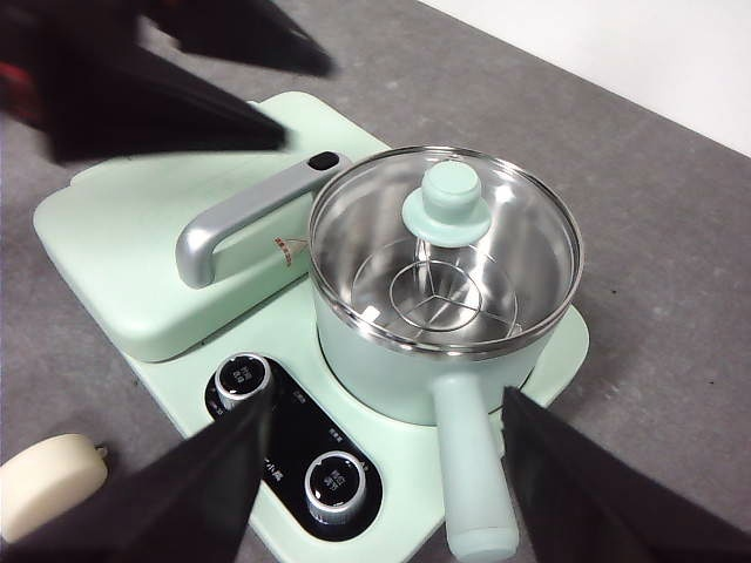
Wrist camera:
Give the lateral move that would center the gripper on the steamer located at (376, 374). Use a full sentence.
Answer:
Taken left-right from the claw, the steamer located at (376, 374) is located 0.005 meters left.
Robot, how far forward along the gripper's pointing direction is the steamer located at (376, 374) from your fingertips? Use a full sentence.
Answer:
The axial distance from the jaws to the steamer located at (376, 374) is 0.150 meters.
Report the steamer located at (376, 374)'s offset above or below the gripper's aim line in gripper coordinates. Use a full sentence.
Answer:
For the arm to point straight at the steamer located at (376, 374), its up/down shift in the gripper's frame is 0.083 meters down.
